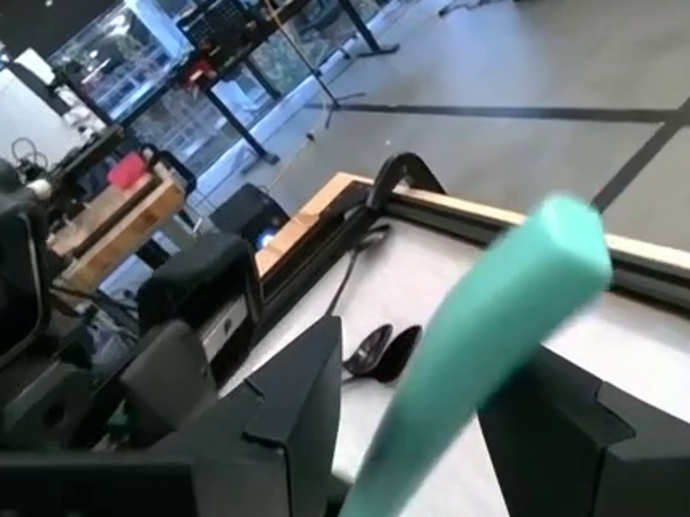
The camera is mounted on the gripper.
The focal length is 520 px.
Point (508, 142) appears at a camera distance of 2.3 metres.
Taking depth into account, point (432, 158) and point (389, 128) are 0.7 metres apart.
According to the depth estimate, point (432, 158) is 2.6 metres from the camera.
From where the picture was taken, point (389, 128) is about 3.3 metres away.
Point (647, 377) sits 0.3 metres from the camera.
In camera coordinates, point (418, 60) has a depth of 3.8 metres.
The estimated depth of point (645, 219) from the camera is 1.5 metres.
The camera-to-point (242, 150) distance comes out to 4.4 metres.
